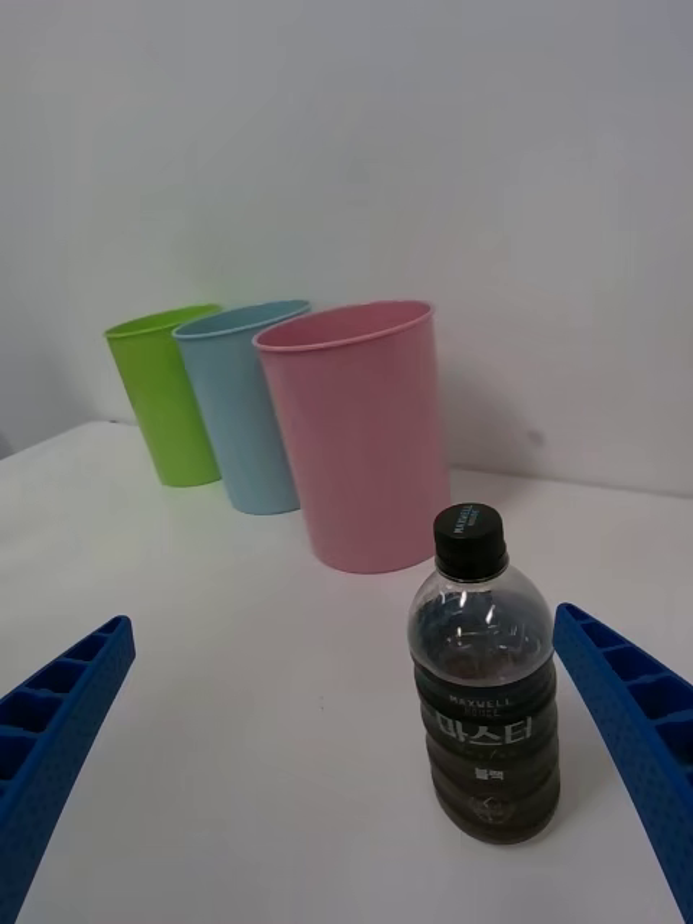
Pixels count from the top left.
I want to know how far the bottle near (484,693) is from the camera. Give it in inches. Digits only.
9.7
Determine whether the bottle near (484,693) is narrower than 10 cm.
yes
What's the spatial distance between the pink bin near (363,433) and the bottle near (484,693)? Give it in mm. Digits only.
261
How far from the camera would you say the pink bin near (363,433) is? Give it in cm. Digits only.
46.9
